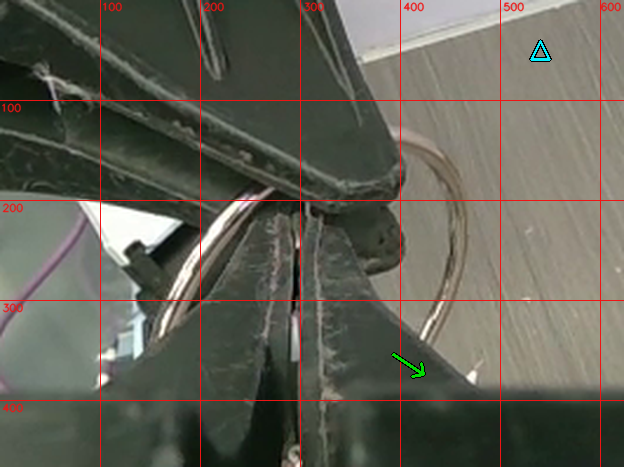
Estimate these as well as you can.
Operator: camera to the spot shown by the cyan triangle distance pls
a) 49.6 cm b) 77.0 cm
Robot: b)
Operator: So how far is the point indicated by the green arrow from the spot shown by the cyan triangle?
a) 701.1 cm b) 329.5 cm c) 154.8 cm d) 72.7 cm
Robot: d)
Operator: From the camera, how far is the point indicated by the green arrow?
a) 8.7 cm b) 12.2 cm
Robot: a)
